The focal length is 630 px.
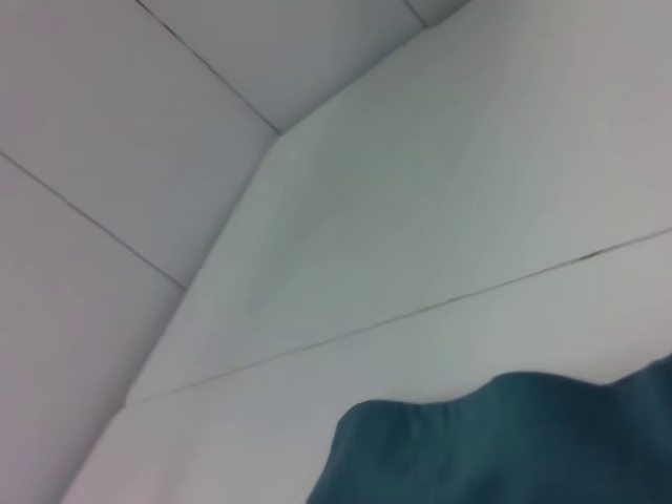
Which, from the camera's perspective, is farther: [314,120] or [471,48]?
[314,120]

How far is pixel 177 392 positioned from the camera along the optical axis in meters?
0.77

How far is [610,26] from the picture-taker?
573mm

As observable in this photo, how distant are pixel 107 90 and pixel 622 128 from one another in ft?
2.67

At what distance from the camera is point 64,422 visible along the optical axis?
2.881ft

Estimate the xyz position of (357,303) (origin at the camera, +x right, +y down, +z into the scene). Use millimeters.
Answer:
(14, 46, 588)

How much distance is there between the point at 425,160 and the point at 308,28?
17.92 inches

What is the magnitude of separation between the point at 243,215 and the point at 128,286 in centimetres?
21.8

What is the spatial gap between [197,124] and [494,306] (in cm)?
80.9

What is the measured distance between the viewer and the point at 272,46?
1070 millimetres

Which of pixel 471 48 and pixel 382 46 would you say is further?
pixel 382 46

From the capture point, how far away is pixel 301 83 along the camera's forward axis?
43.75 inches

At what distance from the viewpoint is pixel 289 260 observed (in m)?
0.78

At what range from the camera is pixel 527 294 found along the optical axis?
427mm

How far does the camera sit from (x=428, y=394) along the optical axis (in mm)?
433

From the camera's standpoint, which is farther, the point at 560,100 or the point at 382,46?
the point at 382,46

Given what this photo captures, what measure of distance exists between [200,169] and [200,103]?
12.2cm

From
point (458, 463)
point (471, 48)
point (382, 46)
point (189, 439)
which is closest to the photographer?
point (458, 463)

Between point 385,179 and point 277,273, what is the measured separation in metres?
0.18

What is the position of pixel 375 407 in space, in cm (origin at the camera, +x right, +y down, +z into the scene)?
(2.3, 10.5, 43.7)

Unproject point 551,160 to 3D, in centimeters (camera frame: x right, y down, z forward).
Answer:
(16.6, -7.5, 50.6)

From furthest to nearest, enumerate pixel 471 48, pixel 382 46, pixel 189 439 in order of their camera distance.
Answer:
pixel 382 46, pixel 471 48, pixel 189 439

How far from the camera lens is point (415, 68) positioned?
897 millimetres
